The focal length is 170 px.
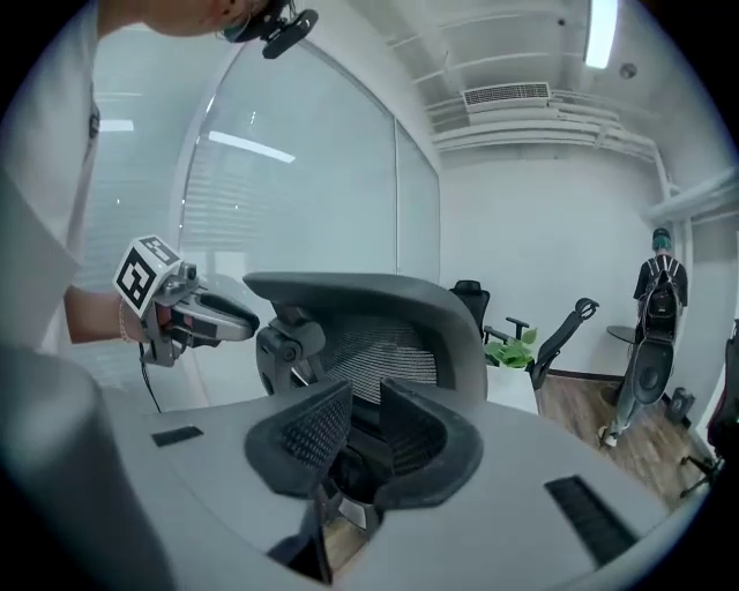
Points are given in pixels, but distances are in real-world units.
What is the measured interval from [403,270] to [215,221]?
3.486 ft

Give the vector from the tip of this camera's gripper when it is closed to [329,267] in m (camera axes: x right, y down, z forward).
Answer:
(-0.154, -0.154, 0.581)

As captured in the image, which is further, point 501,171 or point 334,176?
point 501,171

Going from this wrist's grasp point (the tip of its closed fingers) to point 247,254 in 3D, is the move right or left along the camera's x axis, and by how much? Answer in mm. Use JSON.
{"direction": "left", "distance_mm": 344}

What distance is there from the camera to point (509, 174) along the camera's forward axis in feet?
4.73

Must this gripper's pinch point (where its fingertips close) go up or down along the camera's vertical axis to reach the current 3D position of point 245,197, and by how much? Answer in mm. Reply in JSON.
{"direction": "up", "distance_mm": 322}

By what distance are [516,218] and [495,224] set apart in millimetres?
246

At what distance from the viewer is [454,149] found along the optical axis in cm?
163.5

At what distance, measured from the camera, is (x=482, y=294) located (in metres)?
1.68

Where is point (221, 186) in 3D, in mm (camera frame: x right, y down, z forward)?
(-397, -283, 338)

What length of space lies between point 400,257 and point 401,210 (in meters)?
0.33

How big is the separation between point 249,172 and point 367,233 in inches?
22.80

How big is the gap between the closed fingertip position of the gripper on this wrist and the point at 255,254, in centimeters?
50.6

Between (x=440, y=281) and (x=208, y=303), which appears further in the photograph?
(x=440, y=281)

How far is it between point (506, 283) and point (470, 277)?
40.9 centimetres

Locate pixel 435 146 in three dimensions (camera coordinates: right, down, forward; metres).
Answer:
(0.777, -1.721, 1.622)

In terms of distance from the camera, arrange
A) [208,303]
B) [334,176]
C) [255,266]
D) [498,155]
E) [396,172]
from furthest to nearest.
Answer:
[498,155] > [396,172] > [334,176] > [255,266] > [208,303]

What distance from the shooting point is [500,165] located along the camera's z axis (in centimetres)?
147.9

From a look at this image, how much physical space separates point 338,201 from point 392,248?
474mm

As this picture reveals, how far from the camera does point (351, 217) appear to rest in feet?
2.47

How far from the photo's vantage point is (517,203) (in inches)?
57.34

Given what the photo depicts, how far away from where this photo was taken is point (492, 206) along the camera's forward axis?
1.63 metres

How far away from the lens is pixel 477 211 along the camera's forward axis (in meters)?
1.73

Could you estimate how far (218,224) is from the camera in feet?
1.17

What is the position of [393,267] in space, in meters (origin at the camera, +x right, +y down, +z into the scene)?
(0.148, -0.158, 1.084)

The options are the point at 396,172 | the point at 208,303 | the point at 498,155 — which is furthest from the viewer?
the point at 498,155

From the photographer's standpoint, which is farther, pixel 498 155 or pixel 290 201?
pixel 498 155
